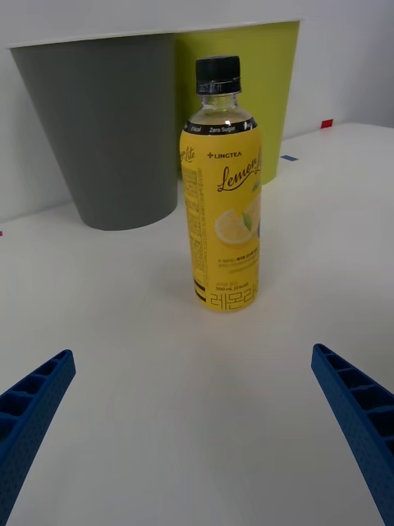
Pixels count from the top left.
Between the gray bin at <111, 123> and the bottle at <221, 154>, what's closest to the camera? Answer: bottle
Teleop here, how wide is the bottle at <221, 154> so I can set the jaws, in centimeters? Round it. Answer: 6
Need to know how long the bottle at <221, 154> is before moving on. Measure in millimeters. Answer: 202
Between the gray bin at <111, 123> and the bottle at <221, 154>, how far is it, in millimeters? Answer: 208
